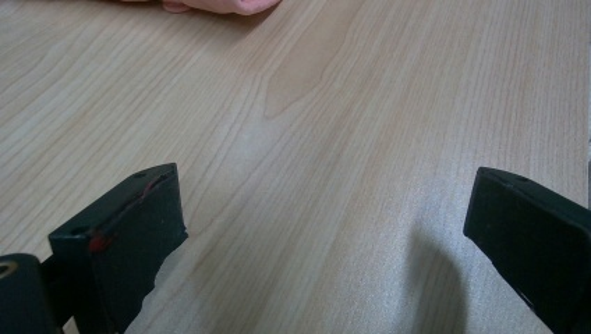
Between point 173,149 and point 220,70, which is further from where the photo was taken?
point 220,70

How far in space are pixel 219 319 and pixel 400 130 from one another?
0.100 m

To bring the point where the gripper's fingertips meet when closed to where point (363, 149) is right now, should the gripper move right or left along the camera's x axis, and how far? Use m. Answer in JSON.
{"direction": "right", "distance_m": 0.018}

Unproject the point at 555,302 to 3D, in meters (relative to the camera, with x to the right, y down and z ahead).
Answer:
(0.053, 0.028, 0.062)

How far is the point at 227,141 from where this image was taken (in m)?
0.128

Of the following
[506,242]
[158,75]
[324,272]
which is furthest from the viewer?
[158,75]

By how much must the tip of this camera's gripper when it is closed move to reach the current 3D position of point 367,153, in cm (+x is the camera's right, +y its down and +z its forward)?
(2.0, -1.3, 1.0)

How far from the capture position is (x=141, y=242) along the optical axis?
0.072 metres

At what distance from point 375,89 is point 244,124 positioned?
0.063 meters

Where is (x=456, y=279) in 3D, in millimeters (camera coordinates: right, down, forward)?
(52, 36, 98)

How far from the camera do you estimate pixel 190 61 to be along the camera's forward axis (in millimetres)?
155

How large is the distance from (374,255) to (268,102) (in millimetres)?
80

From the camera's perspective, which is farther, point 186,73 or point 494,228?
point 186,73

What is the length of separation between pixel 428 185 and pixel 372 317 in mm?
53

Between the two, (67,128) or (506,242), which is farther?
(67,128)

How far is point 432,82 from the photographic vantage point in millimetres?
143

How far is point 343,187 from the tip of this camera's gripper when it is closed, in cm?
0.9

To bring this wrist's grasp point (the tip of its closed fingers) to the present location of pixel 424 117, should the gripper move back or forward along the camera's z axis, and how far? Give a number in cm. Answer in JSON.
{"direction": "forward", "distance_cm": 1.9}

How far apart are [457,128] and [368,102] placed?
0.129ft

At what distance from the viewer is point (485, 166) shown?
0.391ft

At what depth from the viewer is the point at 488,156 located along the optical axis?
4.77 inches

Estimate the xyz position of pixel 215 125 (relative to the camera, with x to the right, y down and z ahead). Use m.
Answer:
(-0.035, -0.018, 0.133)

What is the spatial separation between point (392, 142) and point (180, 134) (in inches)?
3.56

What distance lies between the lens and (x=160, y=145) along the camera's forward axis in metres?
0.128

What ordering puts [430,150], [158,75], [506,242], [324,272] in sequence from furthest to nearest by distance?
1. [158,75]
2. [430,150]
3. [324,272]
4. [506,242]

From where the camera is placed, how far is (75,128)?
0.441 ft

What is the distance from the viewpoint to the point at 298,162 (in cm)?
12.2
